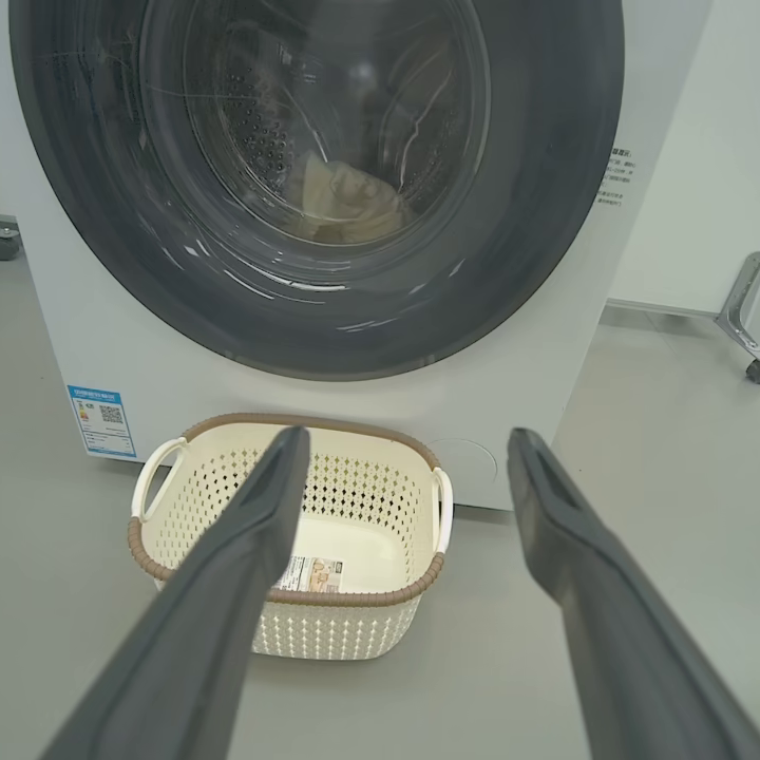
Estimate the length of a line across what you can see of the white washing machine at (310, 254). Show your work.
True size ≈ 57.2 cm
Edges: (26, 254), (622, 254)
Size in the image = 622 − 26 = 596 px
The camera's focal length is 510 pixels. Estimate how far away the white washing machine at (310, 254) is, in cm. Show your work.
Distance from the camera = focal length × true size / size in the image = 510 × 57.2 / 596 = 48.9 cm
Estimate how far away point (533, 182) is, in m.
0.409
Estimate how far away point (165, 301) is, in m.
0.485
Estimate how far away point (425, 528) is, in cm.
54.1
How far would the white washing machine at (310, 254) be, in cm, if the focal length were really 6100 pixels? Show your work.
Distance from the camera = focal length × true size / size in the image = 6100 × 57.2 / 596 = 585.4 cm
